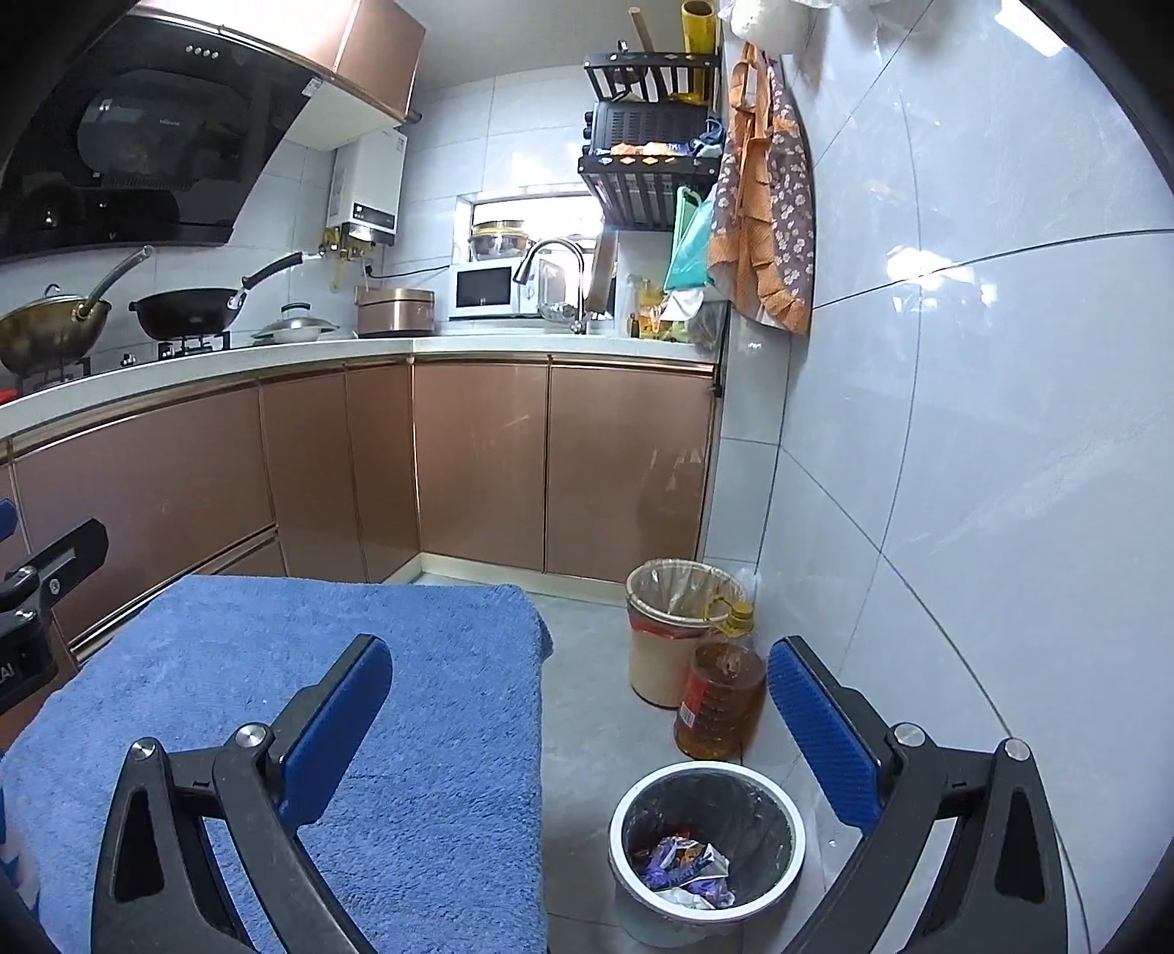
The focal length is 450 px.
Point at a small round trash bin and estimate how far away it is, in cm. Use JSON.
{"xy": [670, 594], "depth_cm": 108.4}
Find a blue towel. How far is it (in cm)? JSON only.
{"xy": [425, 842], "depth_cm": 24.1}
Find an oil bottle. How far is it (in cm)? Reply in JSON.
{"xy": [719, 710], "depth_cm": 77.9}
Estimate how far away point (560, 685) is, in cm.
106.2
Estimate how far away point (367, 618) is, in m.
0.494
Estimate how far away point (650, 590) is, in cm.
105.2
